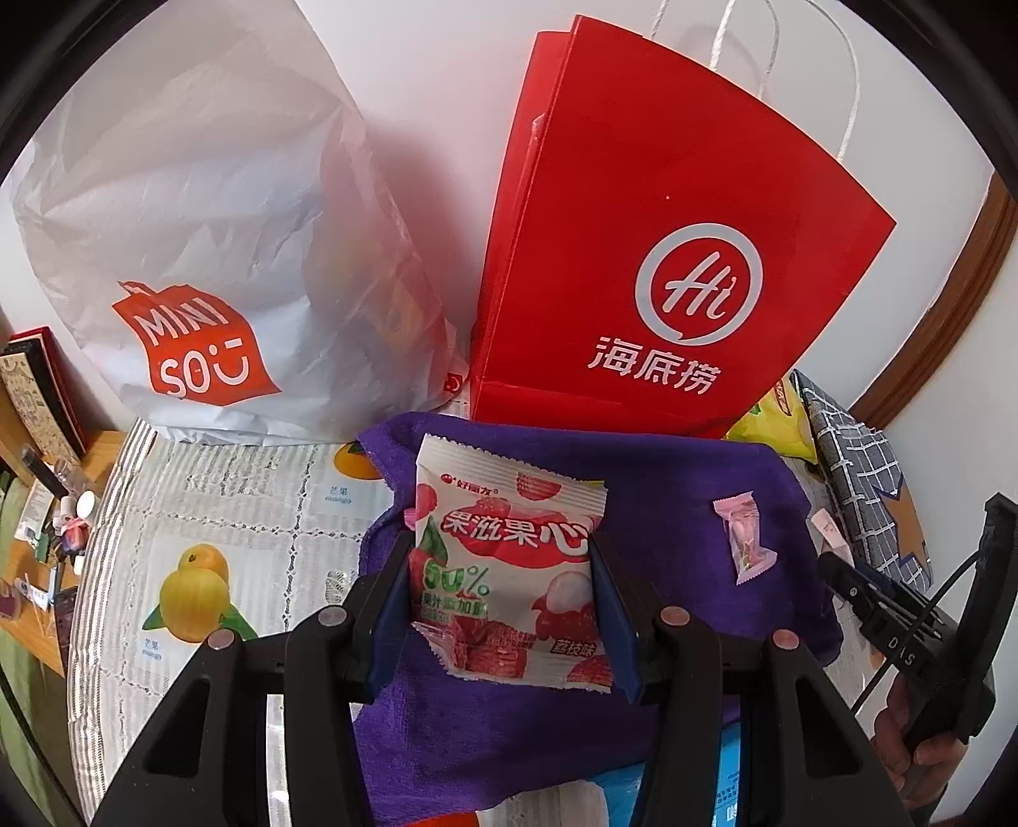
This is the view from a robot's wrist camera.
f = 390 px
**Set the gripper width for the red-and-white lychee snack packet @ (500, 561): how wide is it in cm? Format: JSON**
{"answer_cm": 4.8}

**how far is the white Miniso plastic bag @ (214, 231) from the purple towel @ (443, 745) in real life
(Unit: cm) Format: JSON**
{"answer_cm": 23.4}

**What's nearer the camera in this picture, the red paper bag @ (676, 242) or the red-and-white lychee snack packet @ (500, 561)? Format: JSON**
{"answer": "red-and-white lychee snack packet"}

